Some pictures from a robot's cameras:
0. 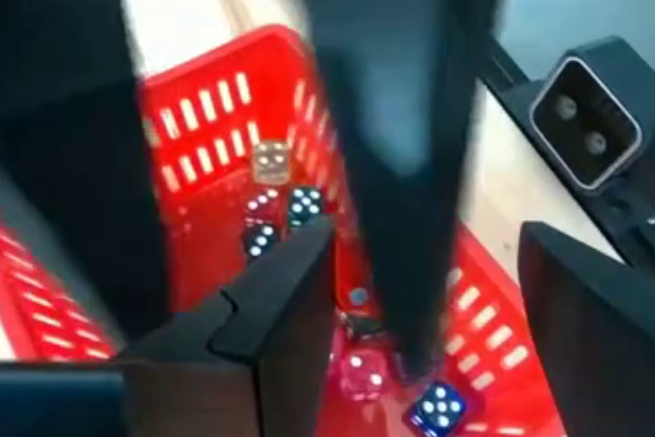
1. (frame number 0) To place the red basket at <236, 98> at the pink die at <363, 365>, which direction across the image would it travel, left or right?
right
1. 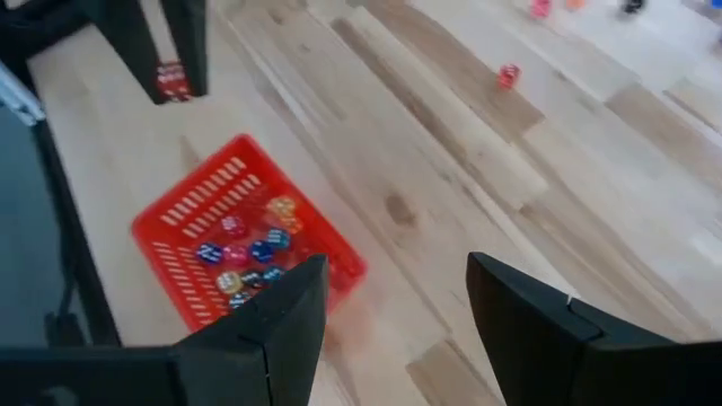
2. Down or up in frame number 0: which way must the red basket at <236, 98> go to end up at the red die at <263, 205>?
down
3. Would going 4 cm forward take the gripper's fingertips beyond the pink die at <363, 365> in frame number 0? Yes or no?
no
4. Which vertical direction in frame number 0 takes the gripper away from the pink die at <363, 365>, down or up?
up
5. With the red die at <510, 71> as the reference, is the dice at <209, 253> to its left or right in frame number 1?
left
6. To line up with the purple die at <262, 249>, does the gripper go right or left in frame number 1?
left
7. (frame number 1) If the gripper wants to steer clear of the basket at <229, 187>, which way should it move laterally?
right
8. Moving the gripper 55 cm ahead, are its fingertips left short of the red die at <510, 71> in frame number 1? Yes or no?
no
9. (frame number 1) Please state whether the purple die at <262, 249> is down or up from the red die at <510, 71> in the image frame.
down
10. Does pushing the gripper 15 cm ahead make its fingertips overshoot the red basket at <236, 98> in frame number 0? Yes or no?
yes
